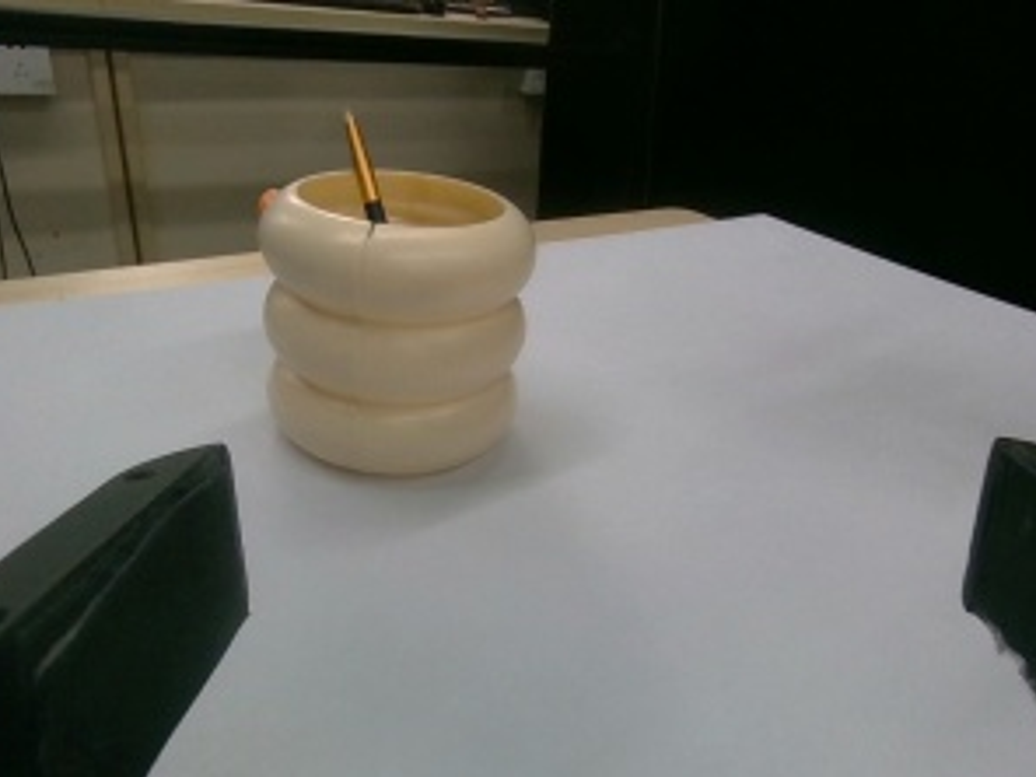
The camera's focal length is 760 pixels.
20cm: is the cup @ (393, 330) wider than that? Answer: No
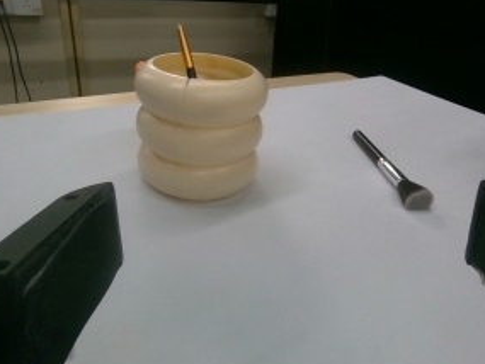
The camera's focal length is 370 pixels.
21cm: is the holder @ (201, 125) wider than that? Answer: No
